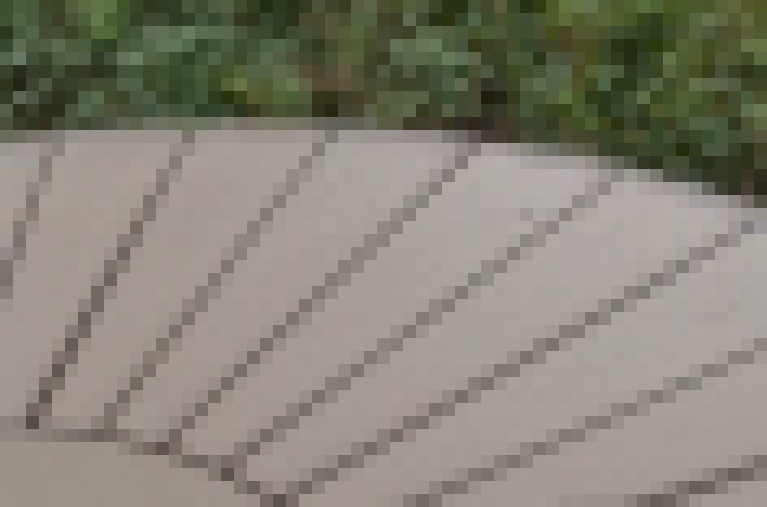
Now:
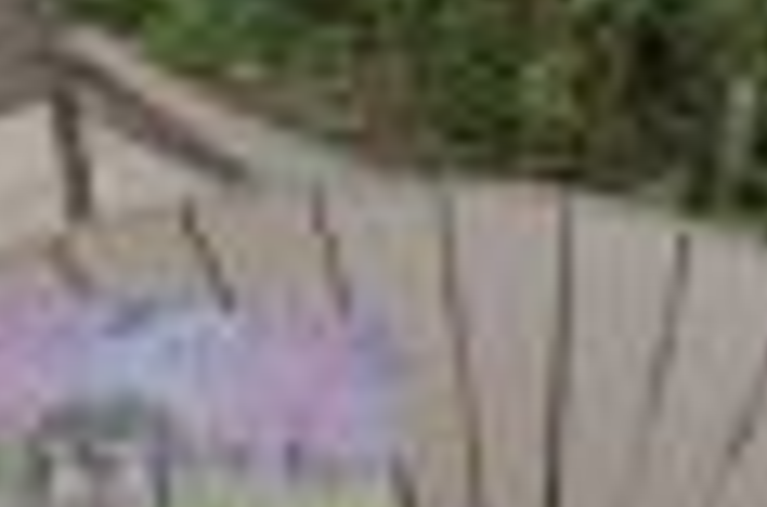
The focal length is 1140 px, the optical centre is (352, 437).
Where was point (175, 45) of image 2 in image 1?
hidden
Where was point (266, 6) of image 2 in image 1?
hidden
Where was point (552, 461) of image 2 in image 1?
[89, 326]
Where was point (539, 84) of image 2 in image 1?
hidden
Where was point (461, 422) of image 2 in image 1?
out of view
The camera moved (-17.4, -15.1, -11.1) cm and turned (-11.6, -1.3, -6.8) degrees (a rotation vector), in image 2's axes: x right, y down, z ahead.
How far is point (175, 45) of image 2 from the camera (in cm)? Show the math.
Same point in image 1: hidden, so can't triangulate
Depth ≈ 234.6 cm
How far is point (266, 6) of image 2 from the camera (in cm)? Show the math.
Same point in image 1: hidden, so can't triangulate
Depth ≈ 224.6 cm
